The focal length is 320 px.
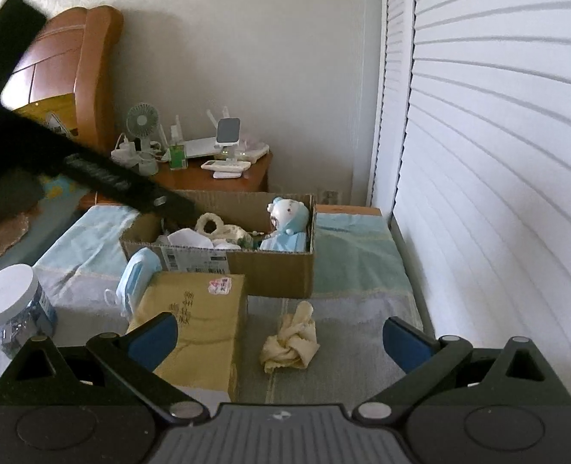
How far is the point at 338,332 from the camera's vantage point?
303 millimetres

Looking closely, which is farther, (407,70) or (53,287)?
(407,70)

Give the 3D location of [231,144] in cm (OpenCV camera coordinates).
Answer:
(-14.1, -22.8, 80.7)

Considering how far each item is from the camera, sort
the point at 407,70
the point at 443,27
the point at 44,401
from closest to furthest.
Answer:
the point at 44,401 < the point at 443,27 < the point at 407,70

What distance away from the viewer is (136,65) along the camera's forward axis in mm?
912

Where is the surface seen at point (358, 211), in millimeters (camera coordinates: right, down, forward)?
(124, -35, 534)

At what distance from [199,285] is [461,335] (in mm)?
248

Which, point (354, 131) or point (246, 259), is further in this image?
point (354, 131)

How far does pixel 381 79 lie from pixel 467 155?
68.5cm

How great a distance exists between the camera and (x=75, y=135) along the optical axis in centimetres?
80.0

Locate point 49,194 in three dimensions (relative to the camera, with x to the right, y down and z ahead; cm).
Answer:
(-71.7, -12.4, 77.7)

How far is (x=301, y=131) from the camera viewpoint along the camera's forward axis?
1004 millimetres

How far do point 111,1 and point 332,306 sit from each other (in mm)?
1208

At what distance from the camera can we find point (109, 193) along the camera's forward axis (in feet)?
0.466

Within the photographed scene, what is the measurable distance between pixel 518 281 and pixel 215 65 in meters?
1.006

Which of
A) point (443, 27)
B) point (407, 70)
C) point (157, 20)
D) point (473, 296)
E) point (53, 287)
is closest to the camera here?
point (473, 296)

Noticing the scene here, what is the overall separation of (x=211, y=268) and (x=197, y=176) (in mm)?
551

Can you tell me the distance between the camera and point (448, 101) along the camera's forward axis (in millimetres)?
305

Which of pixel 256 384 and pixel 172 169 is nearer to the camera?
pixel 256 384

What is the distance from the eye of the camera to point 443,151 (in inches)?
12.88

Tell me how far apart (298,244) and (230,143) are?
1.707 ft

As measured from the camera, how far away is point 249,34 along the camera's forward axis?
0.857 m

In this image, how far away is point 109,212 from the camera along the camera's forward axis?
549 mm
